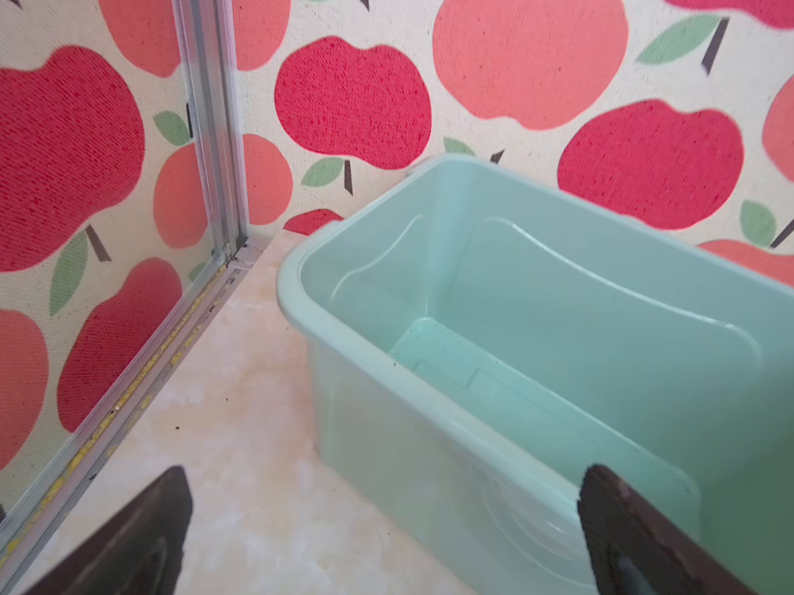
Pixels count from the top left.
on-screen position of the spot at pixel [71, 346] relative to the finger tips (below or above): Above
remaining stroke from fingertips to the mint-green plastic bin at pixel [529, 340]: 0.274 meters
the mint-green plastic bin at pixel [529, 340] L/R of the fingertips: Right
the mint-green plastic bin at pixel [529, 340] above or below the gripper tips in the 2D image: Above
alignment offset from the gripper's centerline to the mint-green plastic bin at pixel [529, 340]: 0.153 meters to the right / 0.175 meters down
